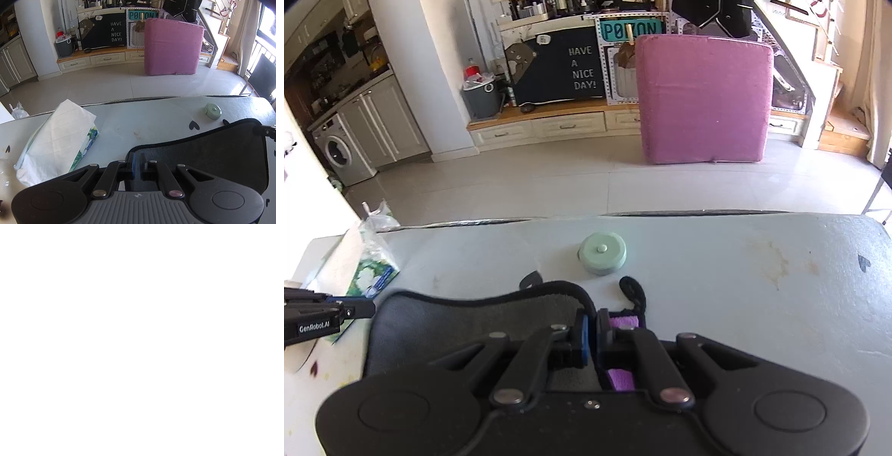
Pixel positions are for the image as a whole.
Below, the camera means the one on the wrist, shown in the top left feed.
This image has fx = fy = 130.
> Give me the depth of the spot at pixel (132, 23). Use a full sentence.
The camera is separated from the spot at pixel (132, 23) by 1.161 m.
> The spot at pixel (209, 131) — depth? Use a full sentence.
The camera depth at the spot at pixel (209, 131) is 0.268 m.
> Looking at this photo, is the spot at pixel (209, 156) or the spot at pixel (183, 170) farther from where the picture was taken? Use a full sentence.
Depth comparison of the spot at pixel (209, 156) and the spot at pixel (183, 170): the farther is the spot at pixel (209, 156).
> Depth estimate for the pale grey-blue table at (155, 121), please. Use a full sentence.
As far as I can tell, the pale grey-blue table at (155, 121) is 0.282 m from the camera.
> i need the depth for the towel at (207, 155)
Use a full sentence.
The estimated depth of the towel at (207, 155) from the camera is 0.223 m.
